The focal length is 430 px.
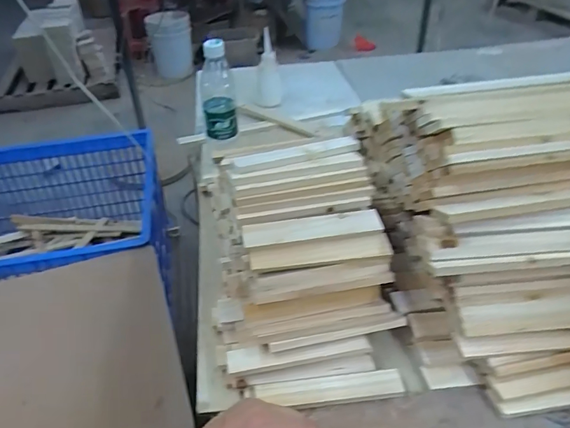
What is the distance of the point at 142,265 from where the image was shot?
1.021 m

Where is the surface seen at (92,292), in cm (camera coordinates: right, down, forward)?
(-46.9, 19.0, 99.9)

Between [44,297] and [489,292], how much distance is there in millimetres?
953

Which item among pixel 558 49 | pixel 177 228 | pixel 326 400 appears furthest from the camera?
pixel 177 228

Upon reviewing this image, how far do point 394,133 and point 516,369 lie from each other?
295 mm

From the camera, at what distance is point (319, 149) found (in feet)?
1.653

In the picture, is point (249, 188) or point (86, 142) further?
point (86, 142)

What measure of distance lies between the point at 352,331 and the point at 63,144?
4.396 feet

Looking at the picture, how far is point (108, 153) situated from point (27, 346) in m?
0.777

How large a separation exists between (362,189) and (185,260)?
1.224 m

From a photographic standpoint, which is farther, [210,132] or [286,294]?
[210,132]

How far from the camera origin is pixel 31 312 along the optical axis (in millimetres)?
962

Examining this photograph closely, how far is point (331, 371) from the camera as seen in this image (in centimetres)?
47.1

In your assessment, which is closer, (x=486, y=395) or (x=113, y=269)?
(x=486, y=395)

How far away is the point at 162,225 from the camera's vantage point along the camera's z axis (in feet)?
5.250

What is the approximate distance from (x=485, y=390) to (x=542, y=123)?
11.33 inches

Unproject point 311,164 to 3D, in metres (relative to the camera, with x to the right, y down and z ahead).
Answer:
(0.029, -0.057, 0.492)

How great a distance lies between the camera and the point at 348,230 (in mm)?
478

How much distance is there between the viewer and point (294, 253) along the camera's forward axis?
0.460 meters

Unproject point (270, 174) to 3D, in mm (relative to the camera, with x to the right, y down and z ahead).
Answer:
(-17, -44, 473)

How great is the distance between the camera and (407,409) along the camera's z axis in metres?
0.455

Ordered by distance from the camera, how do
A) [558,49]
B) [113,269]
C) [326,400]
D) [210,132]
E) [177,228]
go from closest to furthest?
[326,400], [210,132], [113,269], [558,49], [177,228]

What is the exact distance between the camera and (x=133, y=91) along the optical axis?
2503 mm
